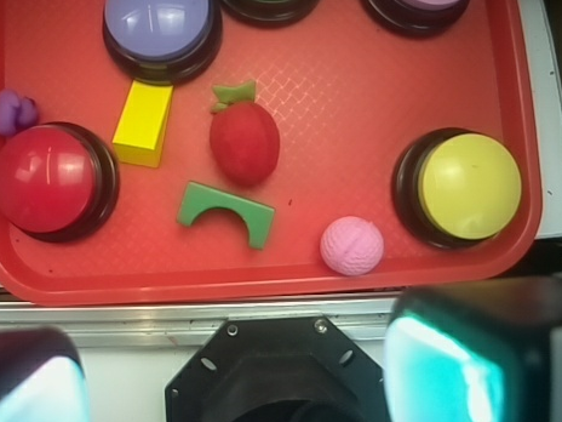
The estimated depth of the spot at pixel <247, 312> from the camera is 0.288 metres.
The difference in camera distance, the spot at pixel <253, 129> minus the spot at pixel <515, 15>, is -0.055 metres.
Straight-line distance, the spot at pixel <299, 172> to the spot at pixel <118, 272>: 0.152 metres.
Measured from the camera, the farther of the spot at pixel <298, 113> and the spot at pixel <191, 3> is the spot at pixel <298, 113>.
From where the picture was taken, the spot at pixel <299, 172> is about 0.299 metres away.
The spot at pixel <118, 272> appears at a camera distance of 0.281 metres.
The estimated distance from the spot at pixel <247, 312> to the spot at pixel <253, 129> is 0.130 metres.
